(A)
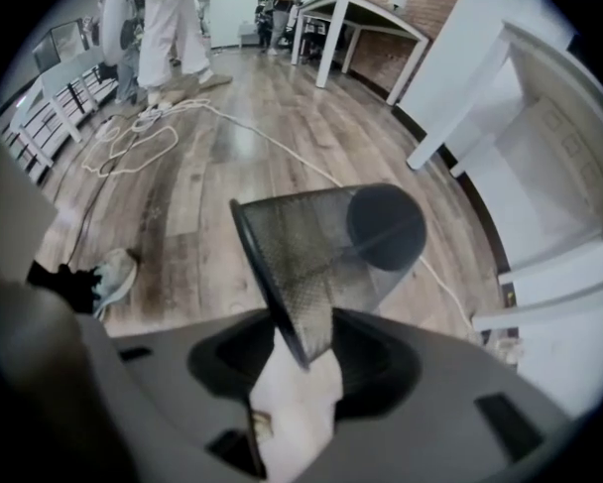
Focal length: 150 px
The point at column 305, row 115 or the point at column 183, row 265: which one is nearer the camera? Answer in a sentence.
It's the point at column 183, row 265.
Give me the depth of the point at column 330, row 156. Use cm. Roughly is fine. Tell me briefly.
Maybe 49 centimetres.
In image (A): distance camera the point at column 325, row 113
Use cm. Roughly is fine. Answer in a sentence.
Its depth is about 63 centimetres.
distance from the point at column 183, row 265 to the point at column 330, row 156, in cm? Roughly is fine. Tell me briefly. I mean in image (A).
Around 56 centimetres.
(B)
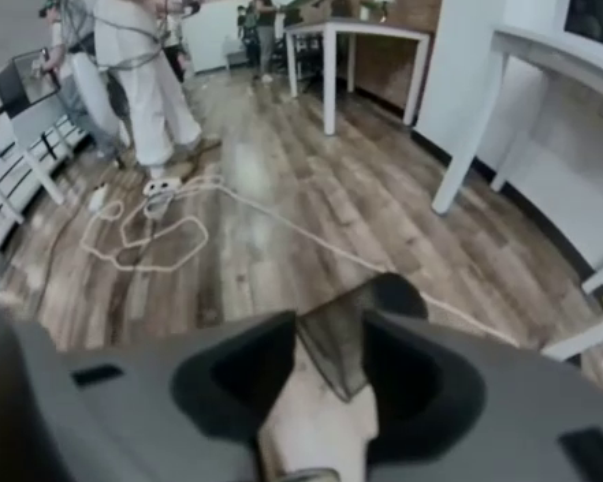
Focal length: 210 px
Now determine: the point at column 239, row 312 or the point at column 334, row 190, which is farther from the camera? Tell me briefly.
Looks like the point at column 334, row 190.
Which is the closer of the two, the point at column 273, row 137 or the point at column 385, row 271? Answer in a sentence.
The point at column 385, row 271 is closer.
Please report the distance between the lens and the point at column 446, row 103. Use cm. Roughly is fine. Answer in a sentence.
I'd estimate 85 centimetres.
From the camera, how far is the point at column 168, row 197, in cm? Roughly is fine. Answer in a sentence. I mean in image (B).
I'd estimate 101 centimetres.
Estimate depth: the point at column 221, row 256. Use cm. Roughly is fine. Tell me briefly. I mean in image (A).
Maybe 31 centimetres.
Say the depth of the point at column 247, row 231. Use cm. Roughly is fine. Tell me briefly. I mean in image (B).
85 centimetres, roughly.
